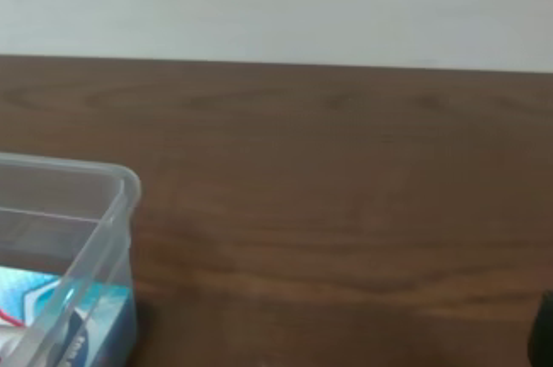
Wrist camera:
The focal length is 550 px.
Prompt: left shift needed to align gripper with the container at x=26, y=211? Reply YES or NO.
Response: YES

Prompt: how far forward along the tool axis is the container at x=26, y=211 relative to the finger tips
Use centimetres. A rough figure will do.
Response: 18 centimeters

